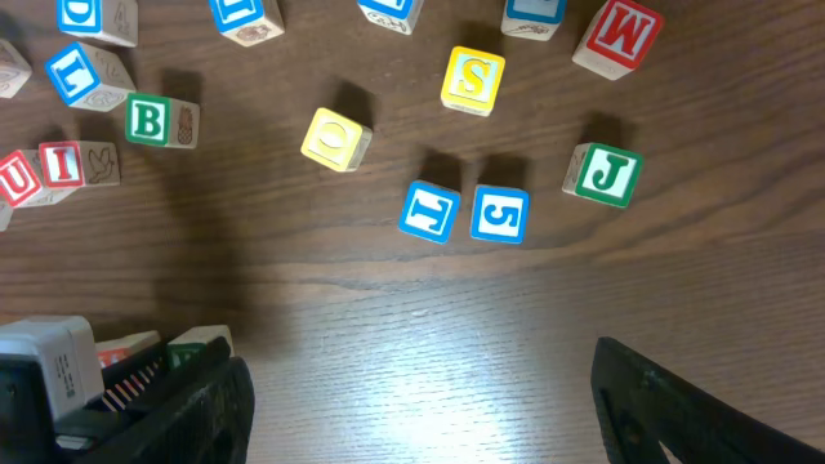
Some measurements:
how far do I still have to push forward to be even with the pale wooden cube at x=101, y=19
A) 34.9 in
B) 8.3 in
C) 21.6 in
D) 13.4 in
B) 8.3 in
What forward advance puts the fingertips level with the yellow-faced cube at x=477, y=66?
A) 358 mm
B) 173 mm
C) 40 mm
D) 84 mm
B) 173 mm
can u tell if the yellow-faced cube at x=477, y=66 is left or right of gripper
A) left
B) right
B) right
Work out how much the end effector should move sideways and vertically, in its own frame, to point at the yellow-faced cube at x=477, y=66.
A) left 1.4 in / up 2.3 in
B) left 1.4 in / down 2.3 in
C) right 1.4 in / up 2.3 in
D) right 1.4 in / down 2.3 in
C) right 1.4 in / up 2.3 in
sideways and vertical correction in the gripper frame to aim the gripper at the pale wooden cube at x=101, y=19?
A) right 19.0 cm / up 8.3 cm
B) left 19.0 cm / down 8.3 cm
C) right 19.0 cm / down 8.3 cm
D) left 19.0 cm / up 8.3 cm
D) left 19.0 cm / up 8.3 cm
